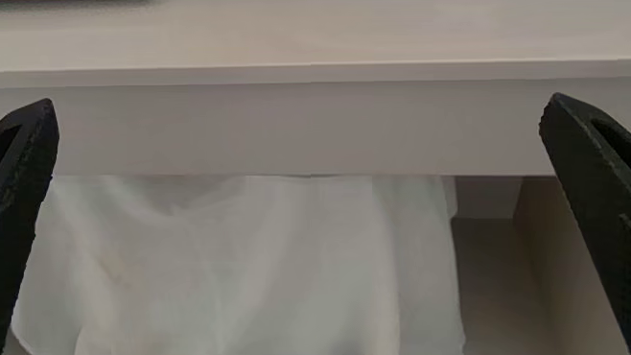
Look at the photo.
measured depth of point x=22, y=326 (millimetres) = 732
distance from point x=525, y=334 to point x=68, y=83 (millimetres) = 660
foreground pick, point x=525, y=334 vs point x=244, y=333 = point x=244, y=333
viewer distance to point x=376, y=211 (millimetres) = 629
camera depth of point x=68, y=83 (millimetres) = 418
